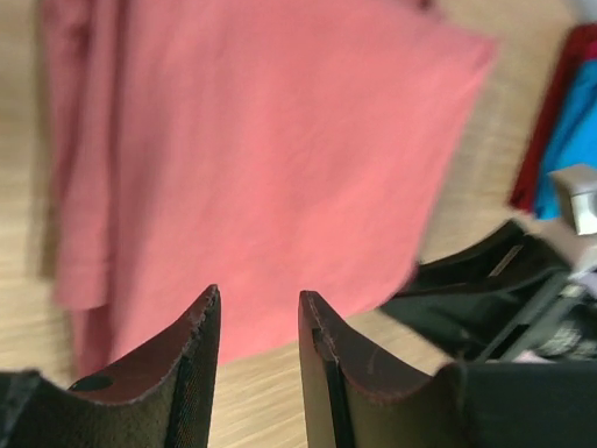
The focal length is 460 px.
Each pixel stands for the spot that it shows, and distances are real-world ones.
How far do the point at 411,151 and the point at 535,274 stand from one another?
11.7 cm

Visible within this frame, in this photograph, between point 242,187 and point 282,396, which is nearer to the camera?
point 242,187

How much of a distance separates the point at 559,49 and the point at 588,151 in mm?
135

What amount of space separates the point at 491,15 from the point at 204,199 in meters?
0.318

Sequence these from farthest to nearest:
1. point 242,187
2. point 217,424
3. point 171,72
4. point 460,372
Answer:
point 217,424
point 242,187
point 171,72
point 460,372

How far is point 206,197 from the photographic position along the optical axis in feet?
0.669

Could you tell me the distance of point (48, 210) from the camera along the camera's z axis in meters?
0.181

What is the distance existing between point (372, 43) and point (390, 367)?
0.209 meters

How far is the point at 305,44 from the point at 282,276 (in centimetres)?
12.3

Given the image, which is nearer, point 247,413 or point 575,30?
point 247,413

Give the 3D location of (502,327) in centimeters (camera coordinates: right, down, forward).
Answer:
(14.2, 7.2, 32.3)

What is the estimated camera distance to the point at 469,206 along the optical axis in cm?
49.8

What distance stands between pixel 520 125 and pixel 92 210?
48.4 cm

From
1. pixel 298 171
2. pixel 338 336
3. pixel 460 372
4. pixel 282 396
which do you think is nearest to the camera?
pixel 460 372

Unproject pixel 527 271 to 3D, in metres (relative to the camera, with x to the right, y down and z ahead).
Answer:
(0.154, 0.032, 0.314)

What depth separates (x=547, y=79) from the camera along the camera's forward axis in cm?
53.1

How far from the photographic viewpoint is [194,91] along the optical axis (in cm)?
18.5

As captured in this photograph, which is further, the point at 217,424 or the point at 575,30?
the point at 575,30

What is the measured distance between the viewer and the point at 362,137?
265 mm

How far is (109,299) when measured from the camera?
0.195 m

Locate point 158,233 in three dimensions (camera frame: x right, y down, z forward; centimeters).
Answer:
(-6.0, 0.4, 19.3)

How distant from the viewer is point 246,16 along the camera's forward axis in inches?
7.62

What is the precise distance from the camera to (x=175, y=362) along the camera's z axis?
82 millimetres
